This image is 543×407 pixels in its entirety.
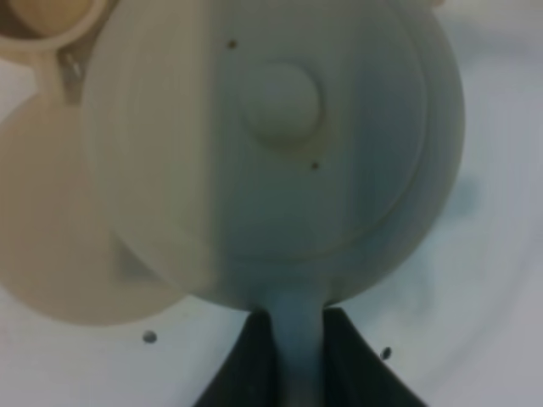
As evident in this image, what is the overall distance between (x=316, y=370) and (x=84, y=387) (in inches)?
7.26

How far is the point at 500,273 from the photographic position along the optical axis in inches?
14.03

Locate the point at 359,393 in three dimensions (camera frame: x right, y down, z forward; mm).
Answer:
(14, 30, 82)

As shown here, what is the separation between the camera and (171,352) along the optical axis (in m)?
0.264

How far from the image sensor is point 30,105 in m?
0.201

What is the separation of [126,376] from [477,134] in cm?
24.4

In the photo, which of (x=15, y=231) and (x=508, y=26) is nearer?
(x=15, y=231)

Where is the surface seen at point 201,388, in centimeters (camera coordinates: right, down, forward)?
(-3.7, 9.8, 27.7)

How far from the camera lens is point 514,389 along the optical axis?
0.390 metres

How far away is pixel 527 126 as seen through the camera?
33.3 cm

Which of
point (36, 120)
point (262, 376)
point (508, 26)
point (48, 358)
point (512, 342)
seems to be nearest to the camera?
point (262, 376)

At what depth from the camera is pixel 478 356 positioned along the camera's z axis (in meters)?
0.367

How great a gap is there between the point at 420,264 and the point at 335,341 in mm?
239

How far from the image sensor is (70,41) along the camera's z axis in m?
0.171

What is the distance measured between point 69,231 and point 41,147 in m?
0.037

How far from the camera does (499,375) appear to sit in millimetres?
381

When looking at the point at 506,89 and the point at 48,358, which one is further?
the point at 506,89

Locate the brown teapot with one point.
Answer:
(280,144)
